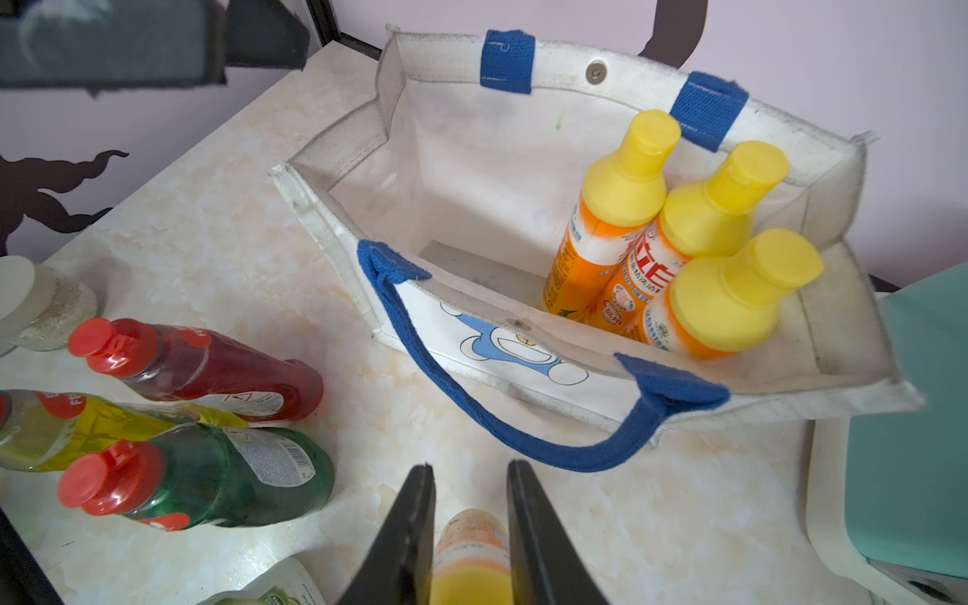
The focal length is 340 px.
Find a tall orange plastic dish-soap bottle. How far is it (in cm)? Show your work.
Position in the image: (623, 190)
Endpoints: (581, 193), (638, 234)
Apparent span = √((638 - 581)² + (234 - 193)²) = 70 px
True span ≈ 4.7 cm
Depth = focal length × true span / apparent span = 340 × 4.7 / 70 = 22.8 cm
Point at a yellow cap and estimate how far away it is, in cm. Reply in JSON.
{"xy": [754, 169], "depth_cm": 17.9}
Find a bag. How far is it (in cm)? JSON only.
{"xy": [431, 190], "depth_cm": 36.0}
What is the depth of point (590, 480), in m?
0.330
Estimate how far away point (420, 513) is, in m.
0.075
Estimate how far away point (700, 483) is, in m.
0.327
